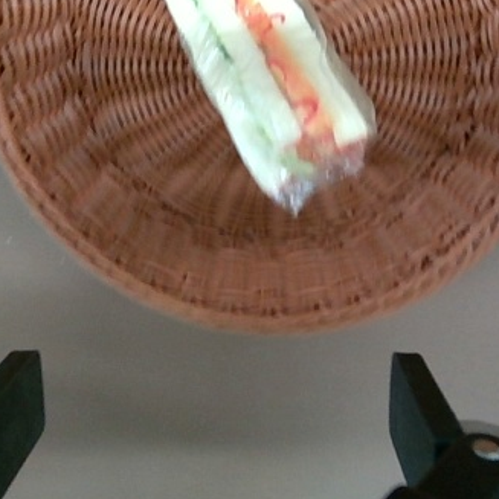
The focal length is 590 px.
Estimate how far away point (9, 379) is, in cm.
13.0
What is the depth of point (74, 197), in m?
0.325
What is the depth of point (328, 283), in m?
0.339
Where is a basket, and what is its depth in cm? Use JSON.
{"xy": [80, 179], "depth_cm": 33.0}
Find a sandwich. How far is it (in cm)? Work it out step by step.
Location: (261, 57)
Opposite edges: (202, 79), (311, 10)
Apparent span = sqrt((311 - 202)^2 + (79 - 10)^2) = 129 px
Physical span ≈ 5.3 cm
Depth = focal length * physical span / apparent span = 590 * 5.3 / 129 = 24.2 cm
